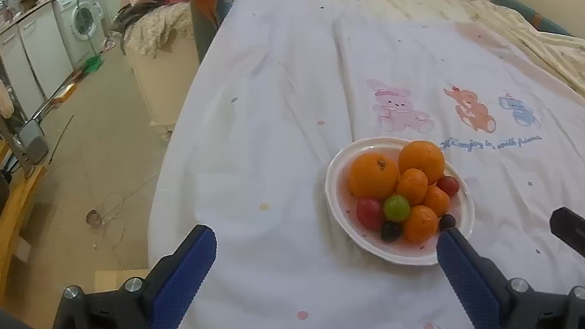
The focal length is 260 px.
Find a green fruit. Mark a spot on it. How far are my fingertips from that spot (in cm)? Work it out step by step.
Where the fingertips would meet: at (325, 222), depth ~ 13.1 cm
Green fruit: at (396, 208), depth ~ 26.9 cm
Forward = object depth - fingertip depth = 26.9 - 13.1 = 13.8 cm
Right of the fingertips ~ 7.5 cm
Down from the fingertips ~ 2.3 cm
Total distance = sqrt(forward**2 + right**2 + down**2) = sqrt(13.8**2 + 7.5**2 + 2.3**2) = 15.9 cm
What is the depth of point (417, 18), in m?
0.85
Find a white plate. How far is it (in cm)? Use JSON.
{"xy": [400, 252], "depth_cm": 27.0}
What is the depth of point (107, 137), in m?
1.01
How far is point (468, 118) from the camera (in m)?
0.45
